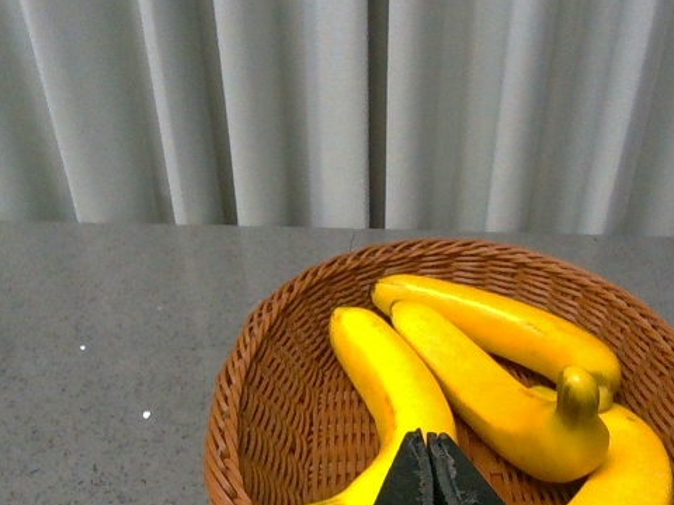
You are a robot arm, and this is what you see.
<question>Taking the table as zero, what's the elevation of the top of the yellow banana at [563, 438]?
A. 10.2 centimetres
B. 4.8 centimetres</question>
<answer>A.</answer>
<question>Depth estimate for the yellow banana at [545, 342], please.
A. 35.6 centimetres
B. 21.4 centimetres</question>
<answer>A.</answer>
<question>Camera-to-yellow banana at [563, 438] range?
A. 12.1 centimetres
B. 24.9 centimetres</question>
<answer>B.</answer>
